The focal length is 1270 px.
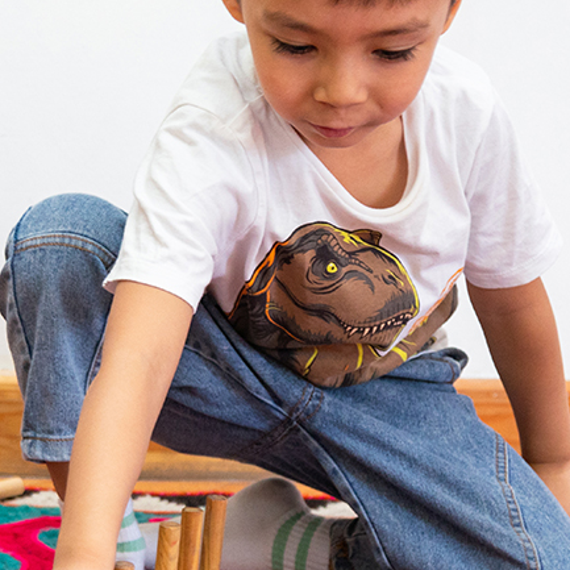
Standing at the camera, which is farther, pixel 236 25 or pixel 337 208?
pixel 236 25

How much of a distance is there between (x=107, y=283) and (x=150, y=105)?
1.77ft

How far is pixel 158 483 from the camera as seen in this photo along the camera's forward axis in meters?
1.34

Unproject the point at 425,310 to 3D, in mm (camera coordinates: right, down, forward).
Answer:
(111, 20, 1021)

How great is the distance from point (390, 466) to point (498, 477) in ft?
0.30

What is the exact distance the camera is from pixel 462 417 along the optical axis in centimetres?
107

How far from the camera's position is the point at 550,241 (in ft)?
3.46

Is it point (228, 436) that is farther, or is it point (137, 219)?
point (228, 436)

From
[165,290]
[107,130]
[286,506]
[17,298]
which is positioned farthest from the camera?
[107,130]

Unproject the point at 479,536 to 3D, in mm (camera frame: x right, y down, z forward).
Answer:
(146, 190, 980)

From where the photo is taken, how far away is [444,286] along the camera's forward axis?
102cm

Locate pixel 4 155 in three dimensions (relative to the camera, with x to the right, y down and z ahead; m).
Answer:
(-0.29, -0.13, 1.30)

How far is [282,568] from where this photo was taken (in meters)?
1.06

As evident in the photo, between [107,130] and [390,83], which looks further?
[107,130]

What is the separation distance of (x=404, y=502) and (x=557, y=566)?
123 millimetres

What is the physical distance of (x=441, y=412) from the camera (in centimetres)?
106

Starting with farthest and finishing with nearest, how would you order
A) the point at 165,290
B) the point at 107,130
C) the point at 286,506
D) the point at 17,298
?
1. the point at 107,130
2. the point at 286,506
3. the point at 17,298
4. the point at 165,290

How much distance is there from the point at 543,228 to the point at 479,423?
0.17 meters

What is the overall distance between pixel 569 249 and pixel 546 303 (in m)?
0.35

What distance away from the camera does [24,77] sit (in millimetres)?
1290

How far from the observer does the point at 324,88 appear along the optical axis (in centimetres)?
78

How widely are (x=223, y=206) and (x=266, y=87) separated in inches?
3.9

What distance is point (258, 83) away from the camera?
91cm
